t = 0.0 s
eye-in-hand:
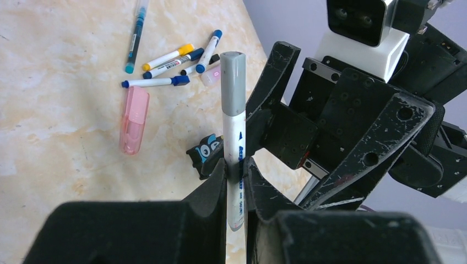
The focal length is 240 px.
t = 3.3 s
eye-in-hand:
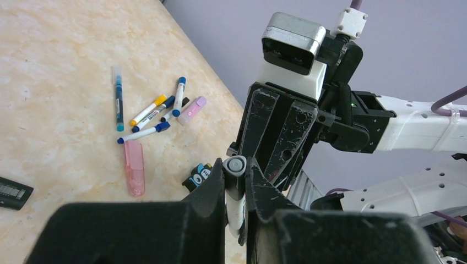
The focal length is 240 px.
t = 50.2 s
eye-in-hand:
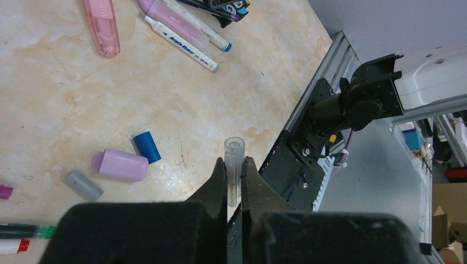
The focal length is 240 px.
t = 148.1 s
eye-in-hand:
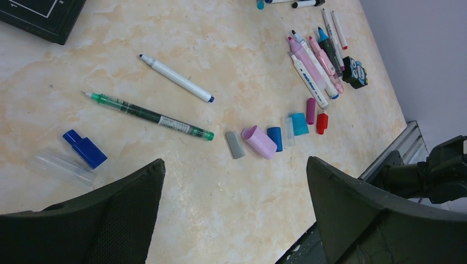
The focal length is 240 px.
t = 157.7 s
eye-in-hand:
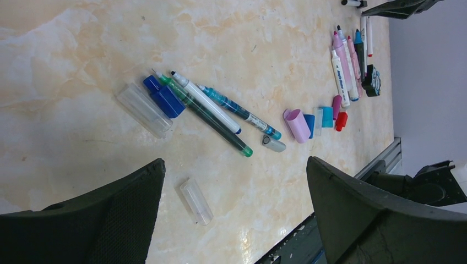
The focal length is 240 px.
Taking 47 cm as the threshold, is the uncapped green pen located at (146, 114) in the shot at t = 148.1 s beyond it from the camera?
no

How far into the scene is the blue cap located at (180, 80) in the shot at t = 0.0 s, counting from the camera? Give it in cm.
35 cm

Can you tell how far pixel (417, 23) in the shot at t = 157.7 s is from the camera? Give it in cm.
64 cm

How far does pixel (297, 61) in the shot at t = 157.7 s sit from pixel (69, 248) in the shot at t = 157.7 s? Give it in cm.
31 cm

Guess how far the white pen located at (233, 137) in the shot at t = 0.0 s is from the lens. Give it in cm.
13 cm

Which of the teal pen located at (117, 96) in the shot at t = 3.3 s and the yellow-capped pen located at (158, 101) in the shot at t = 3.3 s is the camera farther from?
the yellow-capped pen

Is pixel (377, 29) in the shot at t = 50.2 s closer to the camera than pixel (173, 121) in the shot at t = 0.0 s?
no

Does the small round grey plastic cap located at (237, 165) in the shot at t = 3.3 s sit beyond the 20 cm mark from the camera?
no

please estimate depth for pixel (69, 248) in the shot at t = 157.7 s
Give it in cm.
6 cm

